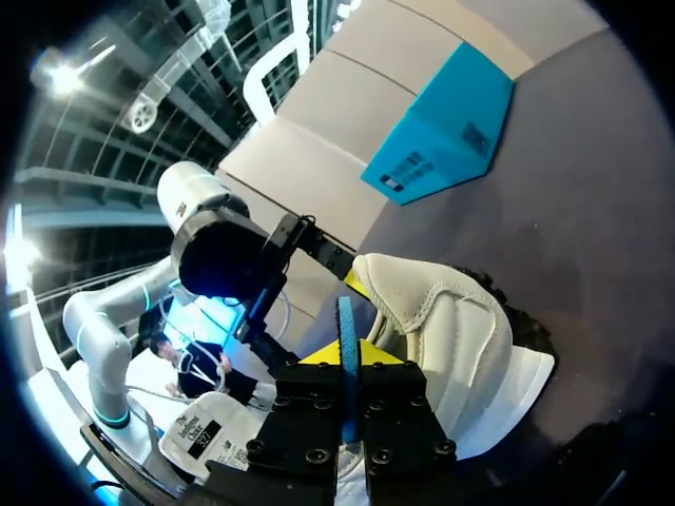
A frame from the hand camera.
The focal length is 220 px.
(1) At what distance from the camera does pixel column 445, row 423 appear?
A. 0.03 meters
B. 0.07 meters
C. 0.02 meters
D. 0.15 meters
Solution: B
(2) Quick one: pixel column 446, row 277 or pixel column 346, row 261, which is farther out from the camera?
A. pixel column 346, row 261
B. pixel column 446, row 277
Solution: A
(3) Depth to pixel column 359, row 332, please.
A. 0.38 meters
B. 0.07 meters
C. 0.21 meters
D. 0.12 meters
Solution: A
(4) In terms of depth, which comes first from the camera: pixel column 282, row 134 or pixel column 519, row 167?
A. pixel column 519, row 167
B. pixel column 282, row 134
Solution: A
